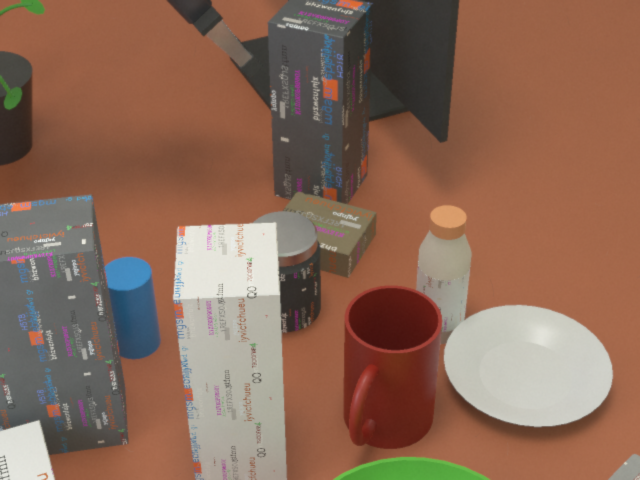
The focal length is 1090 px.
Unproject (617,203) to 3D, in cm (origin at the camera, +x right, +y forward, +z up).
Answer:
(30.7, 113.1, 3.8)

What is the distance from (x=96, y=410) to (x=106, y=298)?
9.5 centimetres

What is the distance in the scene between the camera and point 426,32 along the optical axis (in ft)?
3.393

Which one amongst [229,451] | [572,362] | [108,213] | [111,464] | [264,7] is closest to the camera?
[229,451]

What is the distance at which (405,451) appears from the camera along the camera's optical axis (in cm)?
88.2

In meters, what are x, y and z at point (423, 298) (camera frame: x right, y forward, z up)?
(0.081, 0.862, -0.046)

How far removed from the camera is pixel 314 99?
1.045 metres

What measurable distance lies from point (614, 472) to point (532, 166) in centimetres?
41.1

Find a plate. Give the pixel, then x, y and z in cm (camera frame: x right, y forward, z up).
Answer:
(528, 365), at (18.1, 94.9, -10.9)

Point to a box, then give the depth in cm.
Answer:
(320, 97), 104.1 cm

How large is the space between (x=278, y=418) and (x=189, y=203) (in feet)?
1.277

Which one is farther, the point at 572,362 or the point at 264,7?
the point at 264,7

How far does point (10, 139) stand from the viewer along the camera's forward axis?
116.7 centimetres

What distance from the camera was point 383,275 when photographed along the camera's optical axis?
1047 millimetres

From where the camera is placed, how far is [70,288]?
774 millimetres

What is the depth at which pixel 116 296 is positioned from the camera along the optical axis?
91.5 centimetres

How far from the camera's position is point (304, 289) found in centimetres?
95.4

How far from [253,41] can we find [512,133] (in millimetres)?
355

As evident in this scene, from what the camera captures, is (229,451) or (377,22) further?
(377,22)
